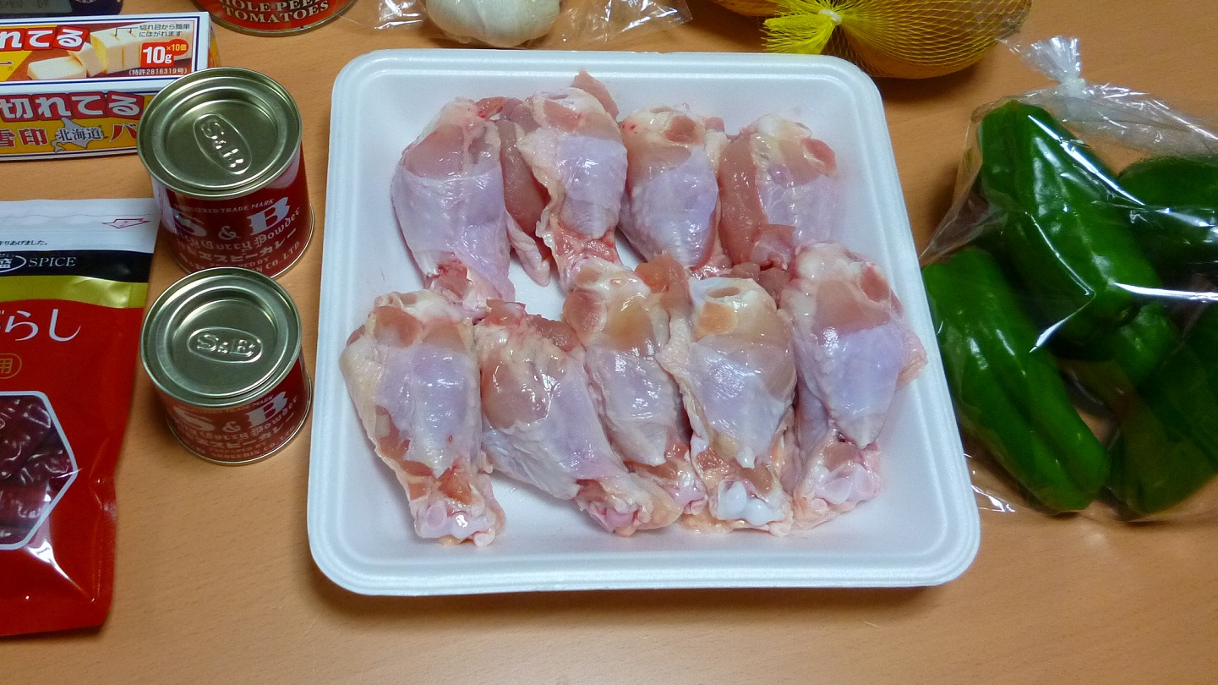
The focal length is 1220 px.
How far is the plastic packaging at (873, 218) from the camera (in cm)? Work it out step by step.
Edges: (305, 499), (976, 499)
Real size ~ 23.1 cm
Apparent size = 976 - 305 = 671 px
Distance from the camera = focal length * real size / apparent size = 1220 * 23.1 / 671 = 42.0 cm
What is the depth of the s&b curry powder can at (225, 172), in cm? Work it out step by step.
Edges: (225, 66), (225, 266)
Real size ~ 6.9 cm
Apparent size = 266 - 66 = 200 px
Distance from the camera = focal length * real size / apparent size = 1220 * 6.9 / 200 = 42.1 cm
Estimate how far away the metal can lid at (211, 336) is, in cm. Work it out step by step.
Edges: (140, 342), (302, 342)
Real size ~ 5.0 cm
Apparent size = 302 - 140 = 162 px
Distance from the camera = focal length * real size / apparent size = 1220 * 5.0 / 162 = 37.7 cm
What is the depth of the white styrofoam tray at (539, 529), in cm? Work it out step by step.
Edges: (311, 424), (957, 424)
Real size ~ 22.3 cm
Apparent size = 957 - 311 = 646 px
Distance from the camera = focal length * real size / apparent size = 1220 * 22.3 / 646 = 42.1 cm
